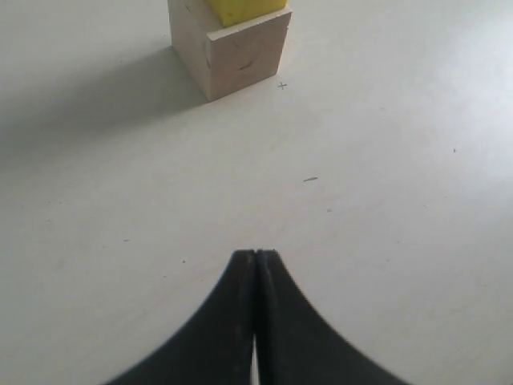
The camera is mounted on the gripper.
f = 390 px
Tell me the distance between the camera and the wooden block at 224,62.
About 0.336 meters.
